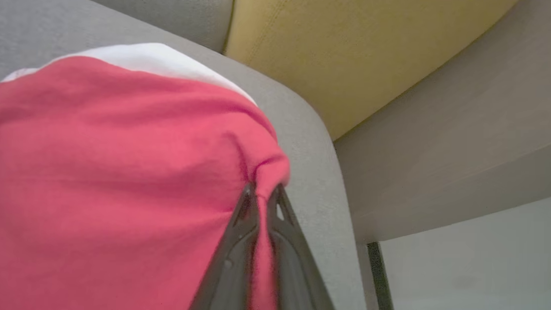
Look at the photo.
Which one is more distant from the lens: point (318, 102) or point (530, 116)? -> Point (318, 102) sits farther back.
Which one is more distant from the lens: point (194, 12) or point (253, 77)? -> Point (194, 12) sits farther back.
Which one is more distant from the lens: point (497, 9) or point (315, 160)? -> Point (497, 9) sits farther back.
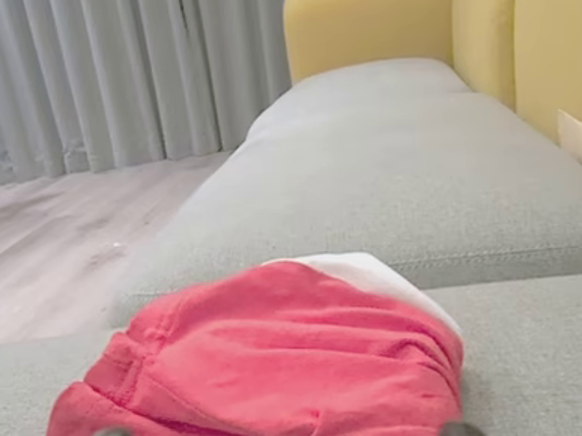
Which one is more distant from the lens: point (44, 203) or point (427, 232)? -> Point (44, 203) sits farther back.
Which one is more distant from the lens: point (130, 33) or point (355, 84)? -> Point (130, 33) sits farther back.
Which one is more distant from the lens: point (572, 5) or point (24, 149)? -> Point (24, 149) sits farther back.
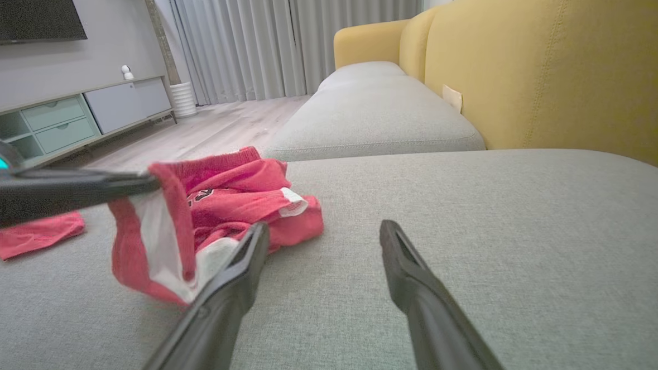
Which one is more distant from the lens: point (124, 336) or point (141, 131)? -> Point (141, 131) sits farther back.
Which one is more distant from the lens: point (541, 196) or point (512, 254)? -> Point (541, 196) sits farther back.
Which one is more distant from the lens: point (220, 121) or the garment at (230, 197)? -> Point (220, 121) sits farther back.
